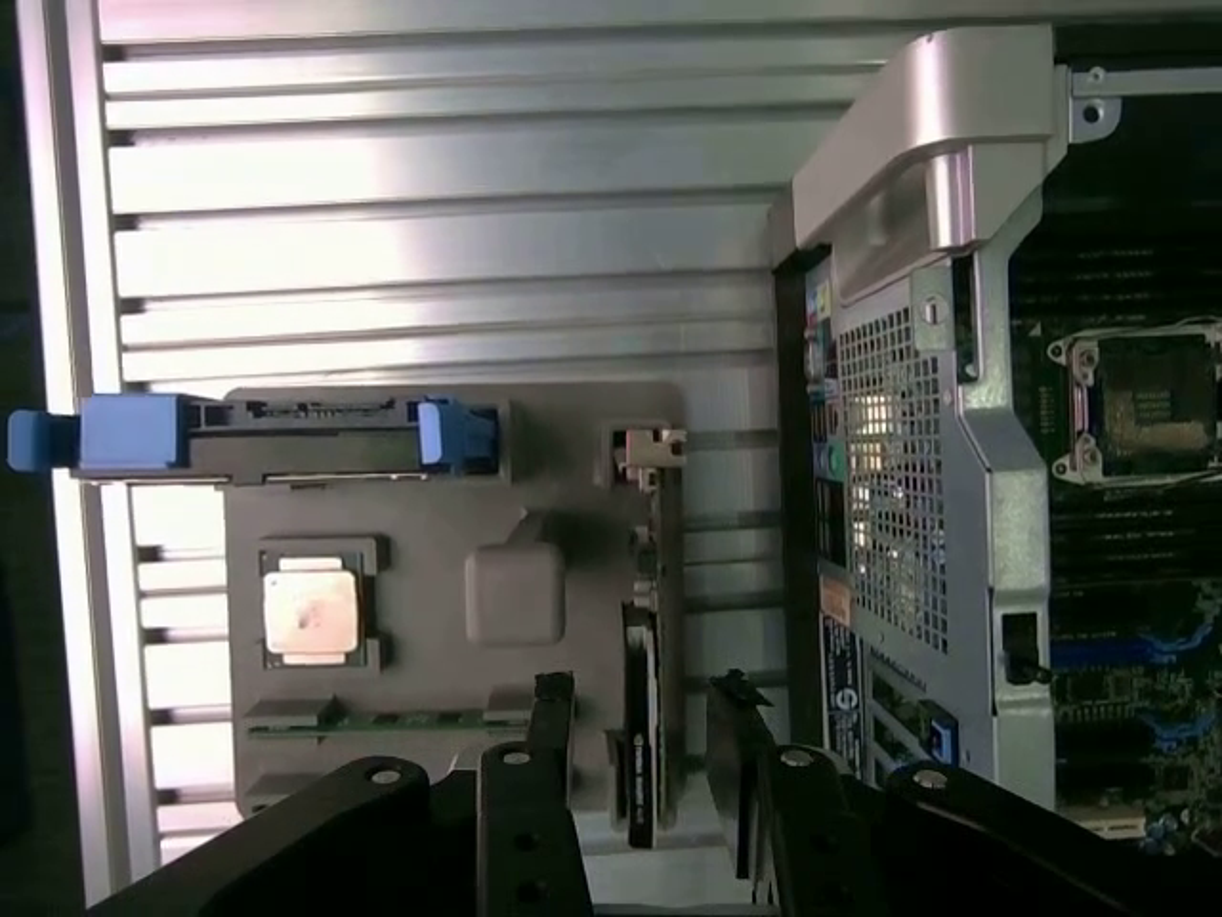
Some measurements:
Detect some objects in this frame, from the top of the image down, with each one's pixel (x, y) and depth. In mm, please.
silver computer case: [921, 197], 219 mm
blue black drive bracket: [119, 436], 202 mm
CPU processor: [317, 595], 343 mm

